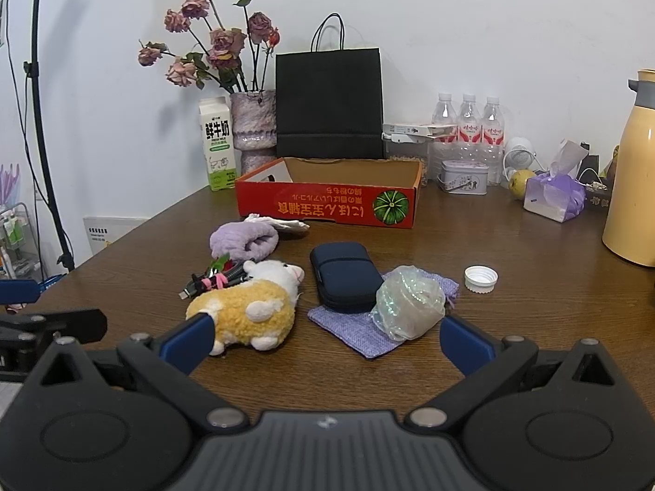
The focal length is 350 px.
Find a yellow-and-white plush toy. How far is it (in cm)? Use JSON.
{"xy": [253, 313], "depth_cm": 28.2}
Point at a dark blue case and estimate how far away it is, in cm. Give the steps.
Location: (349, 280)
Edges: (317, 284), (377, 270)
Size in pixels = sqrt((377 - 317)^2 + (284 - 270)^2) = 62 px
Actual size: about 7.0 cm
Distance from the camera = focal length * actual size / size in pixels = 350 * 7.0 / 62 = 39.5 cm
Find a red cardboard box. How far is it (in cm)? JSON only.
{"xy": [346, 191], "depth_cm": 56.2}
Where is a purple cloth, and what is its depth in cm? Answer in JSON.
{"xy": [356, 330], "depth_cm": 31.8}
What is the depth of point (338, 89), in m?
0.734
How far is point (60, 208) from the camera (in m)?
1.243
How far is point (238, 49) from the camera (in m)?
0.673
